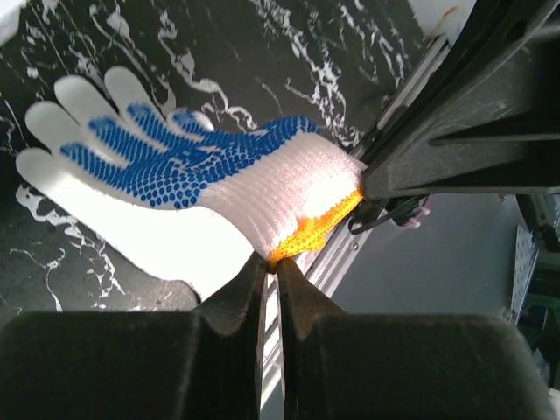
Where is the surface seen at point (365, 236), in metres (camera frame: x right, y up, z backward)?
(0.121, -0.031, -0.451)

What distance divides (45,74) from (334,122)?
0.303 m

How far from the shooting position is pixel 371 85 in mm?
473

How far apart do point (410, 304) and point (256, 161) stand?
441mm

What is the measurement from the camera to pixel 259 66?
1.193ft

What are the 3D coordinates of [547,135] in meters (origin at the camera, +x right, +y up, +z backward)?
(0.104, 0.029, -0.128)

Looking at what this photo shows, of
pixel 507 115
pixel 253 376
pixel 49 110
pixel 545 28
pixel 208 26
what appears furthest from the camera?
pixel 208 26

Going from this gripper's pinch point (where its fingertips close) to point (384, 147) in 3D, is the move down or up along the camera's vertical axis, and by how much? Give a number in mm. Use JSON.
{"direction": "up", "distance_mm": 48}

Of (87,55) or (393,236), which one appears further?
(393,236)

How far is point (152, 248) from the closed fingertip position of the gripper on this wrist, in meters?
0.170

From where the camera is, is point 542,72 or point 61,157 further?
point 61,157

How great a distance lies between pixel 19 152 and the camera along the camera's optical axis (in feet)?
0.791

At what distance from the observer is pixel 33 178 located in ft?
0.792

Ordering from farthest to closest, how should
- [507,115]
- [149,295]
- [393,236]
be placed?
[393,236]
[149,295]
[507,115]

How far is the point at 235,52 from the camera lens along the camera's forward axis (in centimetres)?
34.7

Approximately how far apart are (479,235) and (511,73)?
60.1cm

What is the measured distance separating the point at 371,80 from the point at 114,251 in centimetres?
39.4

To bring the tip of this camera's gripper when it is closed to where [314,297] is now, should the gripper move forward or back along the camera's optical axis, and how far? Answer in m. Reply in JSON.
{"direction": "back", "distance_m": 0.059}

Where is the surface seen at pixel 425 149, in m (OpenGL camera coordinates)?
(0.065, 0.027, -0.145)

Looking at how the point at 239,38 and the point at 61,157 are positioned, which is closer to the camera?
the point at 61,157

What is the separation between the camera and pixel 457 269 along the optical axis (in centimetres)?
58.9

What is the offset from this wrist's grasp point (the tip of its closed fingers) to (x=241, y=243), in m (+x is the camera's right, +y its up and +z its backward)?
(-0.029, -0.011, -0.182)

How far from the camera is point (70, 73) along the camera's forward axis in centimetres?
26.0

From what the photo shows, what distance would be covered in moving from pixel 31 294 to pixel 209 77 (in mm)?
236

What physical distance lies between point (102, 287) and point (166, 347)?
27.3 centimetres

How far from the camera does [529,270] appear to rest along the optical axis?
77.4 cm

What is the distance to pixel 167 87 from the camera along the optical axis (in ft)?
1.000
